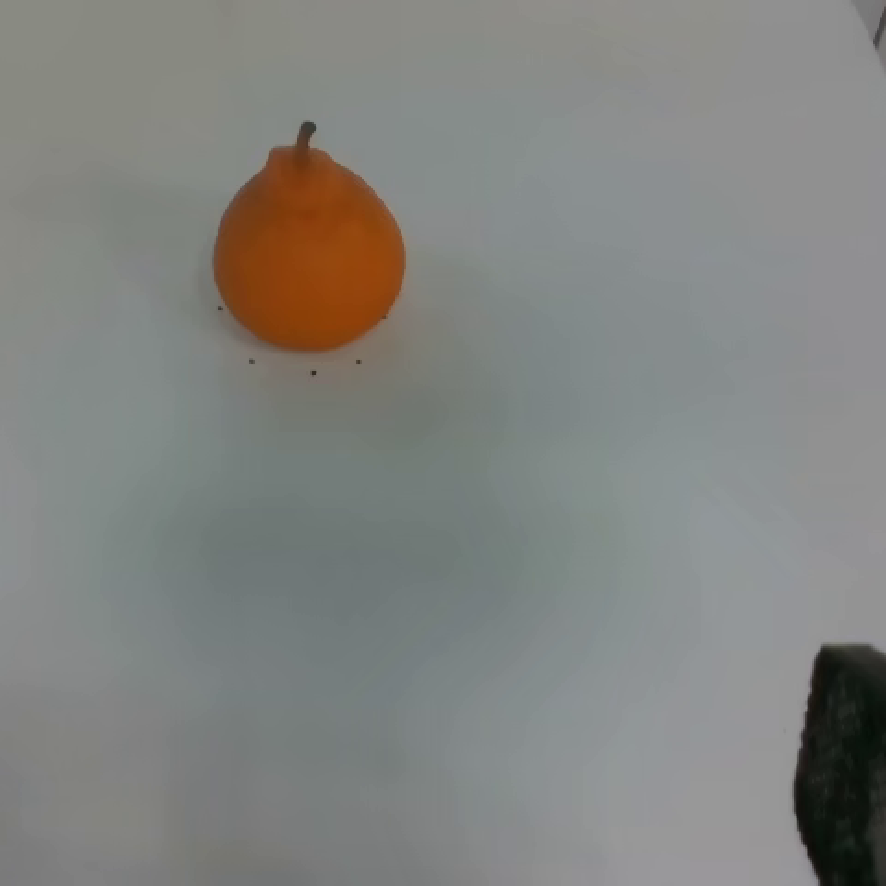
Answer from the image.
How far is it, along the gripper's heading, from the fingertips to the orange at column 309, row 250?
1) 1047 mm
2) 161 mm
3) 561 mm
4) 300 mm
4
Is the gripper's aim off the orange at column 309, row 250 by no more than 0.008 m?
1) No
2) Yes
1
